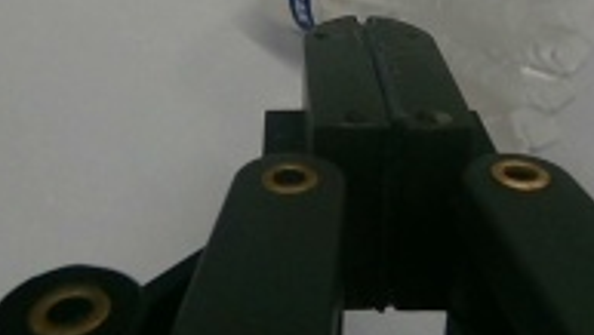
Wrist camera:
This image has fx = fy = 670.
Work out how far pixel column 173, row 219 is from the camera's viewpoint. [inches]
About 6.1 inches
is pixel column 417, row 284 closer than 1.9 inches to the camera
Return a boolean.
False
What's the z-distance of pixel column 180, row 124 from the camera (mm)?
About 166 millimeters
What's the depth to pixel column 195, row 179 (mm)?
About 159 millimeters
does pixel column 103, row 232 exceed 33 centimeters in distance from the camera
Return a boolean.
False
